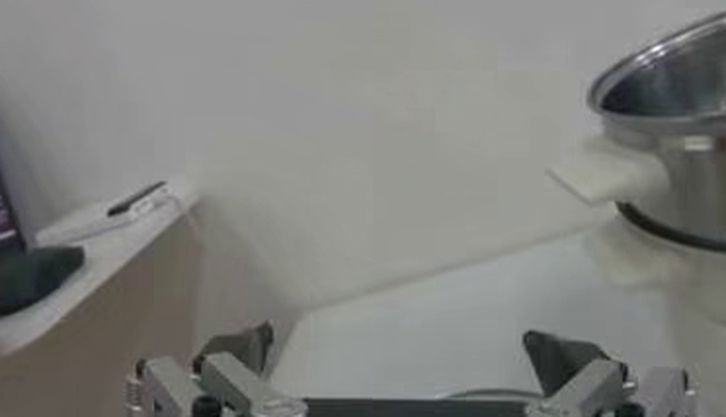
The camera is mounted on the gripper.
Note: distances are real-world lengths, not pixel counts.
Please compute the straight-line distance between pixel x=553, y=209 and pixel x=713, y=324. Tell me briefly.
Roughly 378 millimeters in a straight line.
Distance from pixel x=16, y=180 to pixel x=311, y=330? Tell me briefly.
Straight line: 478 millimeters.
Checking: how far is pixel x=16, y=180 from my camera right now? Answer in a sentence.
I'd say 908 millimeters.
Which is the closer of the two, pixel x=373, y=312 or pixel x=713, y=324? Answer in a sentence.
I'd say pixel x=713, y=324.
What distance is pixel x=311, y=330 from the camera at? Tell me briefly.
Maybe 791 millimeters.
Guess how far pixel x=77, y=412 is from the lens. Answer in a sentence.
It's about 994 millimeters away.
